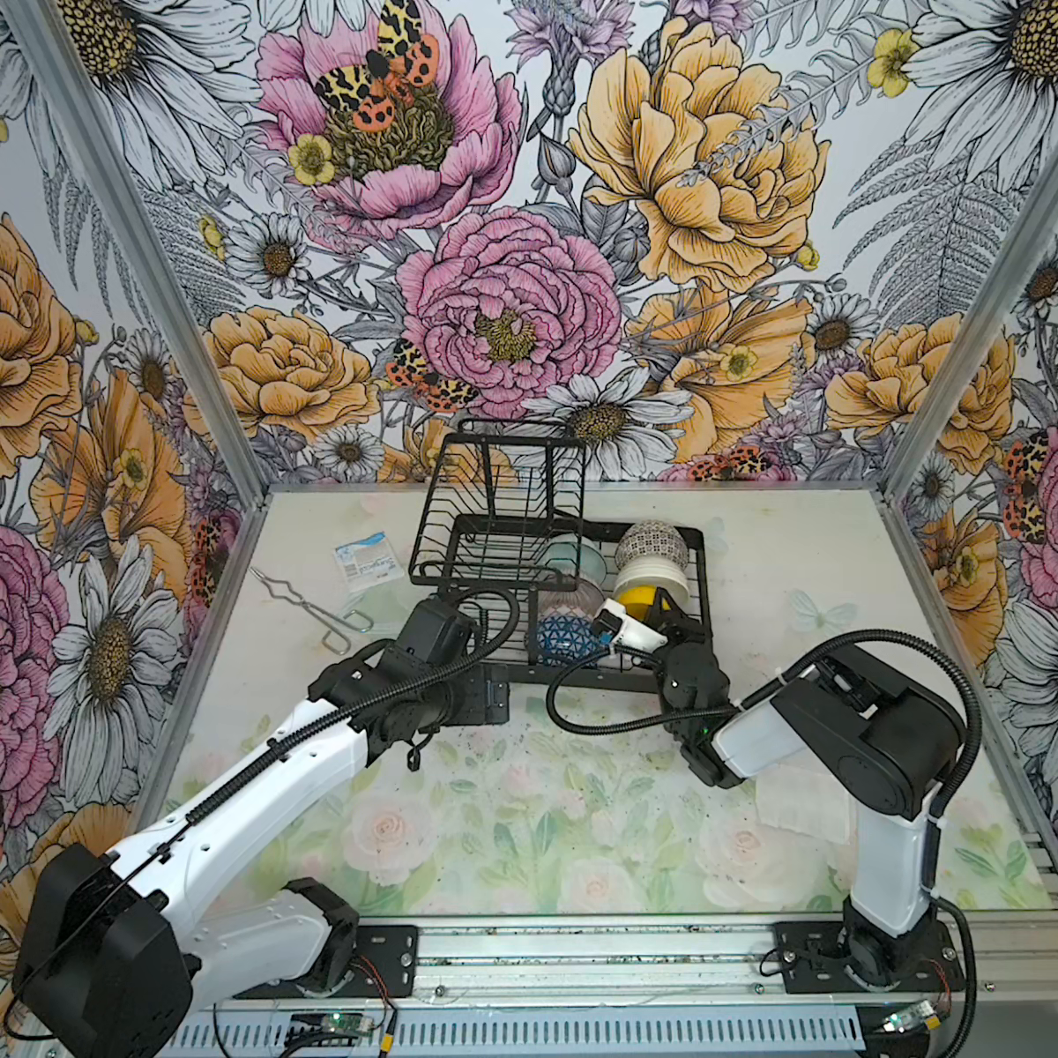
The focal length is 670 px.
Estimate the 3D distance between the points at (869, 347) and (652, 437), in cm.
37.2
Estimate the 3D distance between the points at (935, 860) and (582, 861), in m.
0.399
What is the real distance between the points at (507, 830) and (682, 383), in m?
0.739
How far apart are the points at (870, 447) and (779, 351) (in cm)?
30.1
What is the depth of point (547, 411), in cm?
115.3
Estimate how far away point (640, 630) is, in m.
0.845
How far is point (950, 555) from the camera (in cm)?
111.9
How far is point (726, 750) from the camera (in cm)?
72.1
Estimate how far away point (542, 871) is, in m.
0.820
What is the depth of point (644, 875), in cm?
81.4
